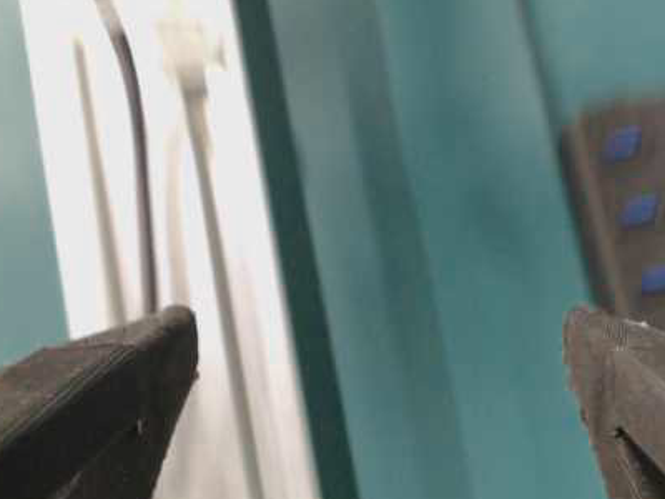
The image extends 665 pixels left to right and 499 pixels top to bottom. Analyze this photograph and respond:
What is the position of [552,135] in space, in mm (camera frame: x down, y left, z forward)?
(-36, -70, 341)

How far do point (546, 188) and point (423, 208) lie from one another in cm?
3.9

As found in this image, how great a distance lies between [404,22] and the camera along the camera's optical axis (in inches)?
13.74

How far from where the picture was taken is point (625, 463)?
0.13 metres

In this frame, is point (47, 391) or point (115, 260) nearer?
point (47, 391)

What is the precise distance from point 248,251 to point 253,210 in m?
0.01

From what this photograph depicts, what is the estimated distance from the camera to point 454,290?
33.0 centimetres

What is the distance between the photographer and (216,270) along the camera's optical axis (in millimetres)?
307

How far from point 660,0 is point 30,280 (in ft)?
0.71

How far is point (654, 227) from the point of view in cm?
31.8

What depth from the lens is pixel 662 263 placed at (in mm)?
315

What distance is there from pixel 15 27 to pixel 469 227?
155mm

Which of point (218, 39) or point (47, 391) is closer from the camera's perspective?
point (47, 391)

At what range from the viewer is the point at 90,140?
32.2cm

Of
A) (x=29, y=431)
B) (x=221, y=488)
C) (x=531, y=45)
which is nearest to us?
(x=29, y=431)

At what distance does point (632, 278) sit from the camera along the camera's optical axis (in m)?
0.31

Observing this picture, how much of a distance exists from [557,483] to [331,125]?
0.13 metres

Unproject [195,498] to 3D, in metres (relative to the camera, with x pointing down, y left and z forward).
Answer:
(0.067, 0.037, 0.292)

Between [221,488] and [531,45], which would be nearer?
[221,488]

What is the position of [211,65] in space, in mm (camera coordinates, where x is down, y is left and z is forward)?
(-54, 35, 322)

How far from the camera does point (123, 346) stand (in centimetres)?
12.7

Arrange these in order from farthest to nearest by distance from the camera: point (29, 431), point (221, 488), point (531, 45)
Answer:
point (531, 45), point (221, 488), point (29, 431)
